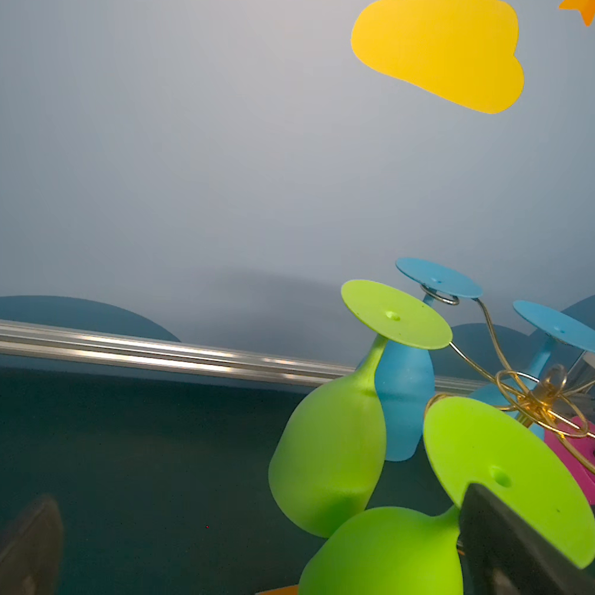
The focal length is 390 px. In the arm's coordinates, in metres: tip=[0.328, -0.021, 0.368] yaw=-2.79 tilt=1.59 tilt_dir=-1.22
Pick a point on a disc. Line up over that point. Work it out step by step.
Disc: at (401, 319)
Spot straight below the gripper: below the image
Offset right in the image ≈ 0.103 m
Offset up in the image ≈ 0.153 m
Image right, in the arm's axes = (cos(yaw), sin(yaw)) = (cos(-2.79), sin(-2.79)) = (-0.939, -0.344)
Image up, in the arm's axes = (-sin(yaw), cos(yaw)) = (0.344, -0.939)
Move = offset right * image right + offset up * image up = 0.103 * (-0.939, -0.344) + 0.153 * (0.344, -0.939) = (-0.044, -0.179) m
Target = tip + move = (0.328, -0.021) + (-0.044, -0.179) = (0.284, -0.200) m
Distance to move = sqrt((-0.044)^2 + (-0.179)^2) = 0.184 m
Lined up before moving (within 0.02 m)? 0.184 >= 0.02, so no
